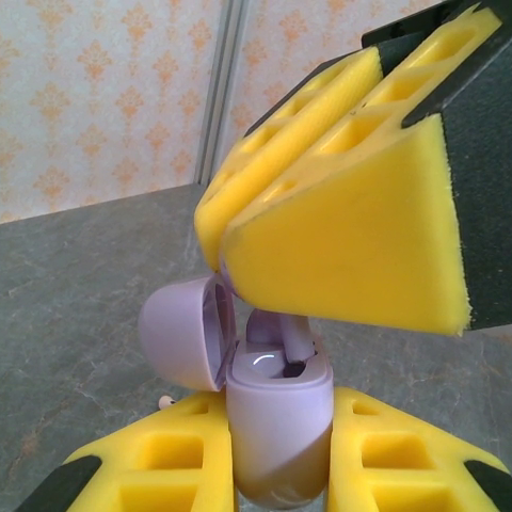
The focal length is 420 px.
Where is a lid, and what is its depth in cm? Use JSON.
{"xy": [187, 319], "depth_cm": 7.1}
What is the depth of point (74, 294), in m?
0.500
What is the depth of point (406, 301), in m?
0.065
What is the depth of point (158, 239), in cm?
66.3
